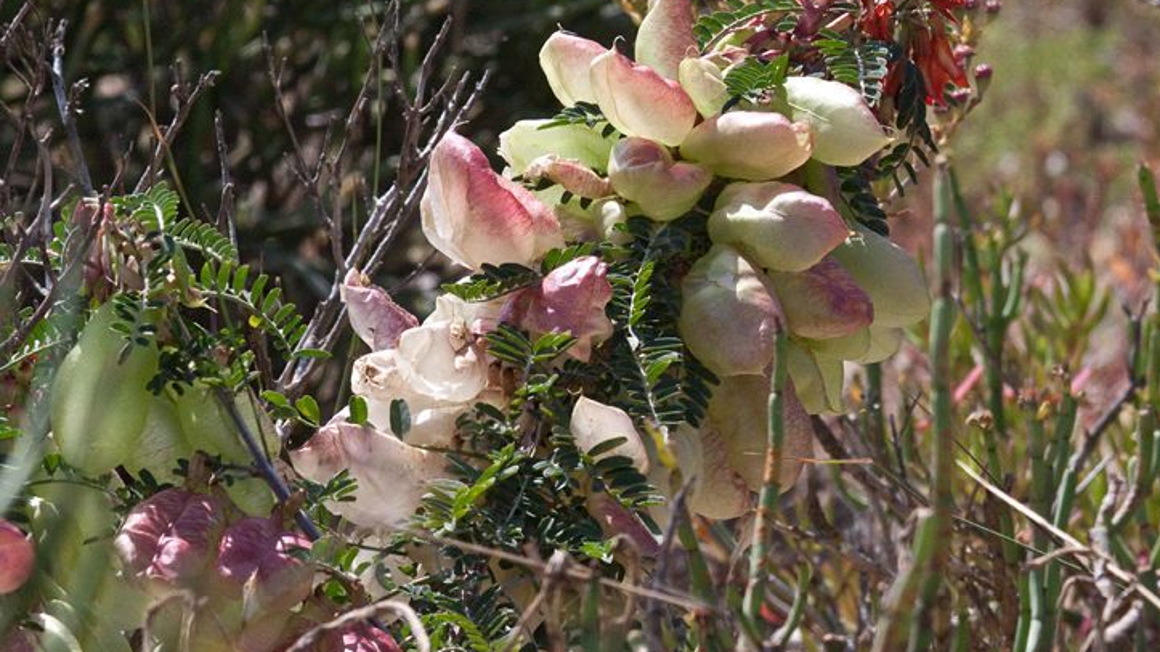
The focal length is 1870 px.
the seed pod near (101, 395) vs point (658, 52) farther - point (658, 52)
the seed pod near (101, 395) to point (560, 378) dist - 12.6 cm
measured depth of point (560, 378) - 53.5 cm
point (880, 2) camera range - 58.7 cm
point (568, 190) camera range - 55.9 cm
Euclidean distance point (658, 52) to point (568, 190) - 5.6 cm
